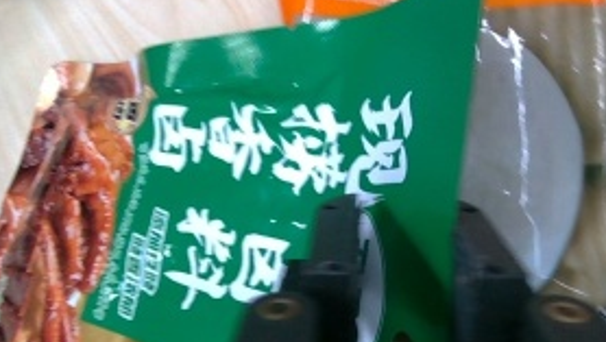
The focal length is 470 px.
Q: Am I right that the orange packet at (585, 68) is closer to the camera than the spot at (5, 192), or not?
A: yes
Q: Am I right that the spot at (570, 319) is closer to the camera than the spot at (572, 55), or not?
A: yes
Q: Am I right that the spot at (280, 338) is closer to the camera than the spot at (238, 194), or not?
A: yes
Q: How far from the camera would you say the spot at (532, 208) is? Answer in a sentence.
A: Seen from the camera, the spot at (532, 208) lies at a depth of 118 mm.
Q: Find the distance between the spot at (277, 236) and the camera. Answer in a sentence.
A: Looking through the camera, the spot at (277, 236) is about 134 mm away.
